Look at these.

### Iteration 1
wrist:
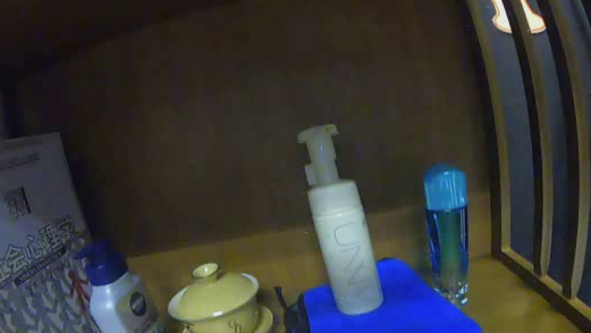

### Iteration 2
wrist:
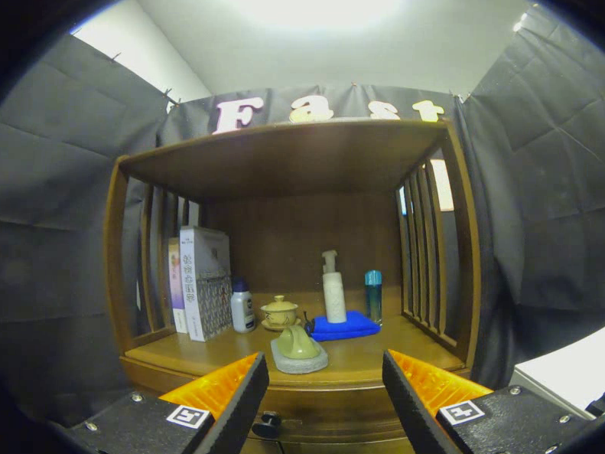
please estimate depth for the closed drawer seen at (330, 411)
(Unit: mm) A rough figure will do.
Depth: 234 millimetres.
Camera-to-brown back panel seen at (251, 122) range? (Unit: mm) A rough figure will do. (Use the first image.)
The depth is 362 millimetres.
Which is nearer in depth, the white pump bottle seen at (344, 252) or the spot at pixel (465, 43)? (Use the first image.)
The white pump bottle seen at (344, 252) is nearer.
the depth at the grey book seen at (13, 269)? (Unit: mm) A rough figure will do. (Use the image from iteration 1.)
Depth: 210 millimetres.
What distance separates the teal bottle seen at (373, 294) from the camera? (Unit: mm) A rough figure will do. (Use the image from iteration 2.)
497 millimetres or so.
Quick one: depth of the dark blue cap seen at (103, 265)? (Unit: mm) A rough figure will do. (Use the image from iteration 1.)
It's about 255 millimetres away.
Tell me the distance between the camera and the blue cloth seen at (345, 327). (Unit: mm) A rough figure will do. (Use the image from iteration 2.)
The depth is 441 millimetres.
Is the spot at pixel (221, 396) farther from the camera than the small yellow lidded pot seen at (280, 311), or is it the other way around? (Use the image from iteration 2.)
Probably the small yellow lidded pot seen at (280, 311).
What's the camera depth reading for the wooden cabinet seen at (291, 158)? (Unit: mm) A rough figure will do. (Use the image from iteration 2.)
It's about 425 millimetres away.
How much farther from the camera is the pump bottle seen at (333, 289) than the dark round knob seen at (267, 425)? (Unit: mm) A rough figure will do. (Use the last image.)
Just about 308 millimetres.
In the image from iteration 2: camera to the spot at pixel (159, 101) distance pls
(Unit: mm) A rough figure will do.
The camera is 1165 millimetres from the spot at pixel (159, 101).
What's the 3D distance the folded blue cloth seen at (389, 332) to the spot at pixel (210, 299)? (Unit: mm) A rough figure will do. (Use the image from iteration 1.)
Just about 143 millimetres.
